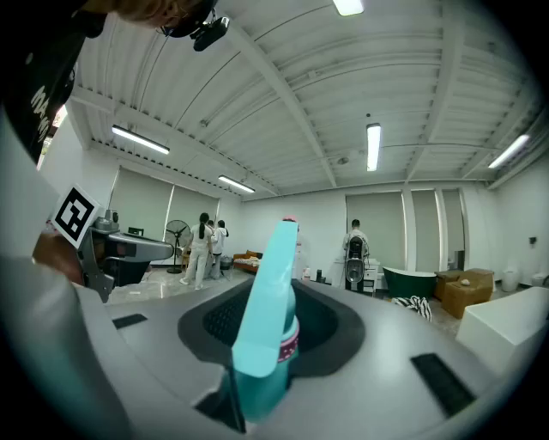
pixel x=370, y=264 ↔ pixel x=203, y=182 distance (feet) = 17.2
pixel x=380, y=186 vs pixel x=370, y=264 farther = pixel x=380, y=186
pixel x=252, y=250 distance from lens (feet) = 15.2
